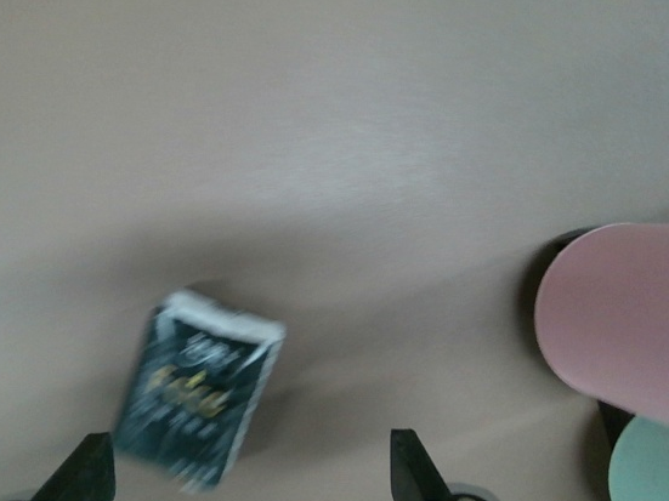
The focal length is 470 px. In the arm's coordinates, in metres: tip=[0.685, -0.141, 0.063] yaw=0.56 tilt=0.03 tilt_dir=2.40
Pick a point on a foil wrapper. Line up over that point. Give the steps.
Foil wrapper: at (200, 390)
Spot straight below the gripper: (258, 398)
Error right in the picture ≈ -0.024 m
Error up in the picture ≈ 0.005 m
Picture right, in the arm's axes = (cos(yaw), sin(yaw)) = (cos(0.56), sin(0.56)) = (0.847, 0.531)
Picture up, in the arm's axes = (-sin(yaw), cos(yaw)) = (-0.531, 0.847)
Move = error right · picture right + error up · picture up = -0.024 · (0.847, 0.531) + 0.005 · (-0.531, 0.847) = (-0.023, -0.009) m
Target = tip + move = (0.685, -0.141) + (-0.023, -0.009) = (0.662, -0.150) m
Length of the move = √((-0.023)² + (-0.009)²) = 0.025 m
Already lined up (within 0.02 m)? 0.025 ≥ 0.02, so no
